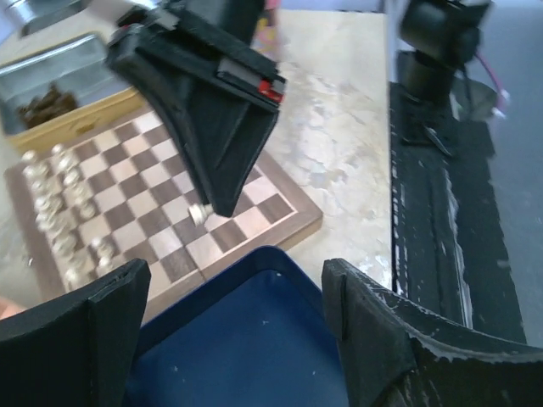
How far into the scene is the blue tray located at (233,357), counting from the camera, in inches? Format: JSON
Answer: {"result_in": 13.1}
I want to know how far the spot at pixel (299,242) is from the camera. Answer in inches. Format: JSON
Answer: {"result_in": 15.8}
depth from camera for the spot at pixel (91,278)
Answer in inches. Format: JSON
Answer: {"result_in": 14.0}
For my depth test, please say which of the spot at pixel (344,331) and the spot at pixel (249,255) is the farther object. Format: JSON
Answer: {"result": "spot at pixel (249,255)"}
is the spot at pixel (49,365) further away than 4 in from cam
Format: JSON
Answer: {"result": false}
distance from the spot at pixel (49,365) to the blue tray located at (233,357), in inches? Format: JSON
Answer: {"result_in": 11.0}
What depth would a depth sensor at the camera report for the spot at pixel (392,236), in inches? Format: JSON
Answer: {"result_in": 16.0}
